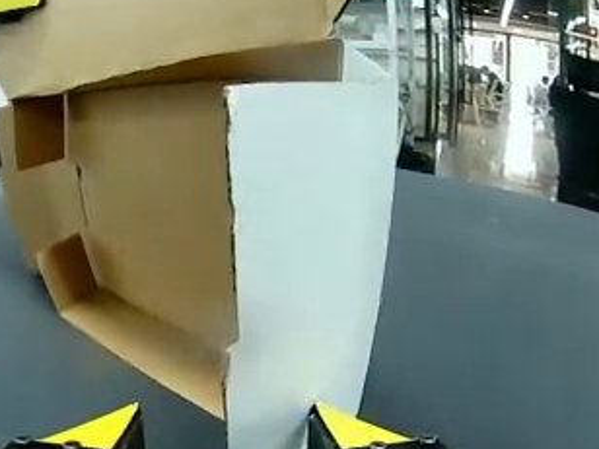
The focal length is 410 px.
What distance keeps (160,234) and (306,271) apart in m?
0.131

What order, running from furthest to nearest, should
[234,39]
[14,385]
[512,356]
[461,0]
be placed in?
[461,0], [512,356], [14,385], [234,39]

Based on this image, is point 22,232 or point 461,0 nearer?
point 22,232

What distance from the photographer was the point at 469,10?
4.108 m

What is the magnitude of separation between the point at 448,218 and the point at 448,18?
253.1 cm

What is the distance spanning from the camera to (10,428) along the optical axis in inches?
5.33

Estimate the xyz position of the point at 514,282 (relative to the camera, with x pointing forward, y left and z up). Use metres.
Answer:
(0.275, -0.163, -0.039)

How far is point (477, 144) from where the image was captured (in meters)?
4.225

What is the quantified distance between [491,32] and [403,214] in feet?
15.825

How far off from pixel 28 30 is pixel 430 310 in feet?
0.909

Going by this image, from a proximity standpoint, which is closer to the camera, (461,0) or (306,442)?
(306,442)

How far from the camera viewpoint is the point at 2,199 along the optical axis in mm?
488

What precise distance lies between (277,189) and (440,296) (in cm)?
21.1

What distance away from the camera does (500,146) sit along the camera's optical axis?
405.0 cm

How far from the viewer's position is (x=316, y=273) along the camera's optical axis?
0.093 m

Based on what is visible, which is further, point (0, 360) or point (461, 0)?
point (461, 0)

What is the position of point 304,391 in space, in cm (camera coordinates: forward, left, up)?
(10.2, -0.2, -4.4)

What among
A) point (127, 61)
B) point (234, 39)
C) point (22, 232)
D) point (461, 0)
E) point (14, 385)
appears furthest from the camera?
point (461, 0)

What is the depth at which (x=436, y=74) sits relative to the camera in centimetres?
231.6

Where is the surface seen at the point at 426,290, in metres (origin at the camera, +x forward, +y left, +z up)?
(0.264, -0.087, -0.042)

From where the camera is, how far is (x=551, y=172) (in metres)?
3.315

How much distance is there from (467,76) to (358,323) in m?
5.049

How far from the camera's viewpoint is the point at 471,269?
11.54 inches
